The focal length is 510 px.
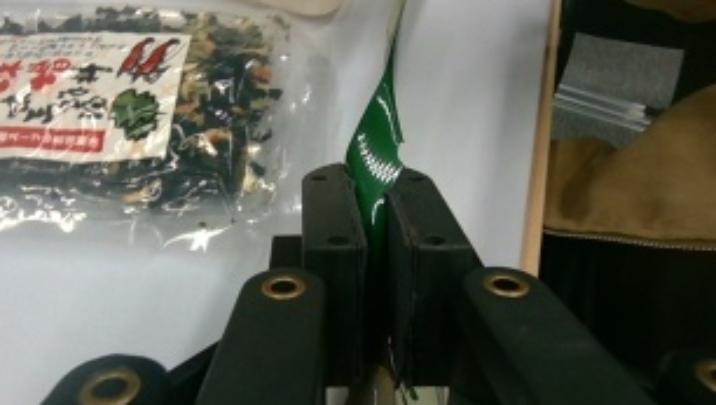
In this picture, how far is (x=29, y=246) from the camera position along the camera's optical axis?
239 millimetres

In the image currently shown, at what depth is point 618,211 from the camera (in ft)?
1.021

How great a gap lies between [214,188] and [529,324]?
8.27 inches

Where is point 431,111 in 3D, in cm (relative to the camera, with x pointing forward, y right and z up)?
(33.2, 4.7, 5.8)

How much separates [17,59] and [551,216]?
342 millimetres

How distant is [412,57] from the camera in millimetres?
360

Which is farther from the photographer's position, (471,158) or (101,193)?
(471,158)

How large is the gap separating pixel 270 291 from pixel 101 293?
0.190 m

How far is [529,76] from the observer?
0.365m

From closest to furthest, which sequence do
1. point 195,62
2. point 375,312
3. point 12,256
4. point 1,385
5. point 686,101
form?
point 375,312
point 1,385
point 12,256
point 195,62
point 686,101

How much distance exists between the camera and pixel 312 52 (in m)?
0.335

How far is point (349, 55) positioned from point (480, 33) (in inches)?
4.06

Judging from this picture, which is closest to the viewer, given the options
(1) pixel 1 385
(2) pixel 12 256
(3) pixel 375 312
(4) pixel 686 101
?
(3) pixel 375 312

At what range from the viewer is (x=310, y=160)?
0.286 metres

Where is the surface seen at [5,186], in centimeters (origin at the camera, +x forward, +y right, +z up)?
(23.9, -17.2, 0.8)

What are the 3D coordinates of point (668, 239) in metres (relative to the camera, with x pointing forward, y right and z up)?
(0.280, 0.166, -0.021)

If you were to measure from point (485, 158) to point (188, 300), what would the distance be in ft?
0.626

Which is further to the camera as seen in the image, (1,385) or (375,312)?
(1,385)

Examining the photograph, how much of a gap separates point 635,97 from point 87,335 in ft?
4.906

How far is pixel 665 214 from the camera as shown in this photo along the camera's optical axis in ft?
0.958

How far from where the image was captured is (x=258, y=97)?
29.3 centimetres

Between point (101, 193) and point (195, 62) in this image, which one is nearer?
point (101, 193)

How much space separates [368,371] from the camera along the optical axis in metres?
0.097
